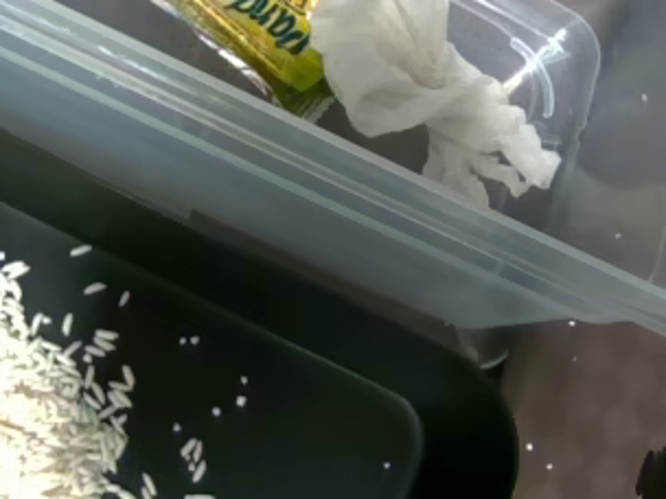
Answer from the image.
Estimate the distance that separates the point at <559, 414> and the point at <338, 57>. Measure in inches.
5.4 in
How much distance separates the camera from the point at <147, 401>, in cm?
20.3 cm
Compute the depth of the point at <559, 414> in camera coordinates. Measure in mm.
237 mm
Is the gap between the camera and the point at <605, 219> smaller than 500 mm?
Yes
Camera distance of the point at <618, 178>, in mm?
214 mm
